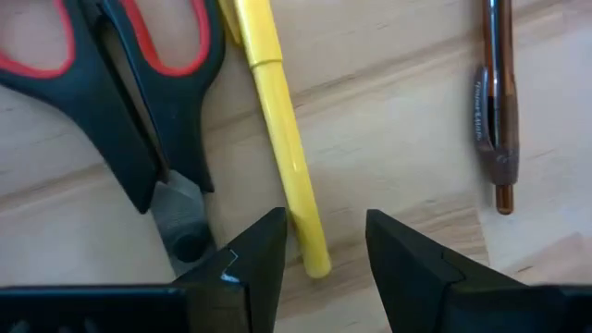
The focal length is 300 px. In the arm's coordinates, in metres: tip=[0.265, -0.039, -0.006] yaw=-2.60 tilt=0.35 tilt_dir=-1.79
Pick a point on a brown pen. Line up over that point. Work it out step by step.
Brown pen: at (496, 101)
Going straight down, the gripper lands at: (326, 221)
Offset right in the picture ≈ 0.065 m
Offset up in the picture ≈ 0.045 m
Picture right, in the arm's axes = (cos(yaw), sin(yaw)) = (cos(-2.60), sin(-2.60)) = (-0.857, -0.516)
Picture up, in the arm's axes = (-sin(yaw), cos(yaw)) = (0.516, -0.857)
Move = offset right * picture right + offset up * picture up = 0.065 * (-0.857, -0.516) + 0.045 * (0.516, -0.857) = (-0.032, -0.072) m
Goal = tip + move = (0.265, -0.039) + (-0.032, -0.072) = (0.233, -0.111) m
Length of the move = sqrt((-0.032)^2 + (-0.072)^2) = 0.079 m
Lined up before moving (within 0.02 m)? 0.079 >= 0.02, so no
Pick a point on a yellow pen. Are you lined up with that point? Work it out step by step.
Yellow pen: at (270, 50)
Going straight down, the gripper lands at: (326, 221)
Offset right in the picture ≈ -0.022 m
Offset up in the picture ≈ 0.057 m
Picture right, in the arm's axes = (cos(yaw), sin(yaw)) = (cos(-2.60), sin(-2.60)) = (-0.857, -0.516)
Picture up, in the arm's axes = (-sin(yaw), cos(yaw)) = (0.516, -0.857)
Move = offset right * picture right + offset up * picture up = -0.022 * (-0.857, -0.516) + 0.057 * (0.516, -0.857) = (0.048, -0.037) m
Goal = tip + move = (0.265, -0.039) + (0.048, -0.037) = (0.313, -0.076) m
Length of the move = sqrt(0.048^2 + (-0.037)^2) = 0.061 m
Lined up (within 0.02 m)? 0.061 >= 0.02, so no
